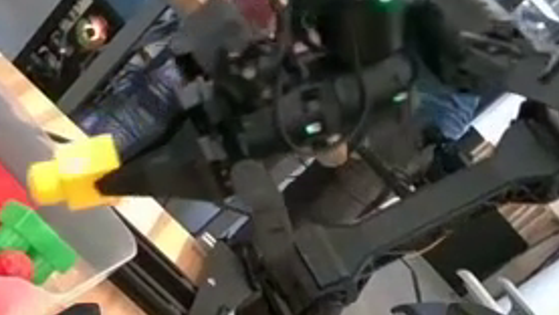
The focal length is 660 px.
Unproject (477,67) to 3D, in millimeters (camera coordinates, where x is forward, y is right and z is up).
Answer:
(430, 123, 55)

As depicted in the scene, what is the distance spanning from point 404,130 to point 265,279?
9.01 inches

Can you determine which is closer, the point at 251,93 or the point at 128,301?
the point at 251,93

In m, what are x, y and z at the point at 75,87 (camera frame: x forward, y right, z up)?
(1.877, -0.594, 0.200)

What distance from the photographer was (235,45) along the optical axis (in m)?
0.36

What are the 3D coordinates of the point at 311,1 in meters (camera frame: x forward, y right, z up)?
(0.362, 0.016, 0.083)

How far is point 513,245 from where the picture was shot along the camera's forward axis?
4.45 m

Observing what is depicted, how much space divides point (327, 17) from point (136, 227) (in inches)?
14.44

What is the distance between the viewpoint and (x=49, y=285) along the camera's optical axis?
19.14 inches

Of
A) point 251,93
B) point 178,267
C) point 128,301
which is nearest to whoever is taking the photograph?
point 251,93

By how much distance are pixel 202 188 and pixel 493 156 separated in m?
0.30

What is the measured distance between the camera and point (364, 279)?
0.59m

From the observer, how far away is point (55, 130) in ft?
2.33

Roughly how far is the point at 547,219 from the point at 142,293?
440.4cm

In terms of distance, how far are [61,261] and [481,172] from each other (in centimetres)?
36.8

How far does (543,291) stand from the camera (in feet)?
14.69

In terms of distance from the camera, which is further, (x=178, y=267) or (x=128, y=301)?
(x=178, y=267)

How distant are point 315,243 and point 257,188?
0.22 meters

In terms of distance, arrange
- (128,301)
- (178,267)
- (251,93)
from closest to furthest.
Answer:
(251,93), (128,301), (178,267)

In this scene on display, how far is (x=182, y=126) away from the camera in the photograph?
0.41 metres

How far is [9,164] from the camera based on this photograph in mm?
528

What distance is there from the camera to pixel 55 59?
2335 mm
